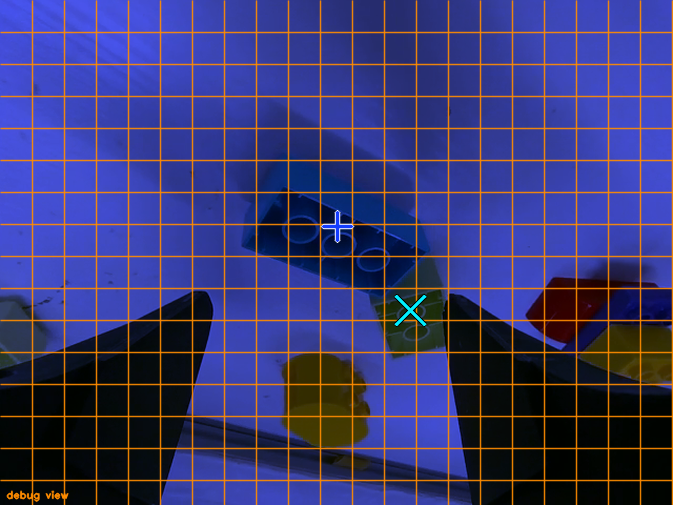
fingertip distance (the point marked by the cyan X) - 5.3 cm
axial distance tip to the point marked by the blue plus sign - 2.0 cm
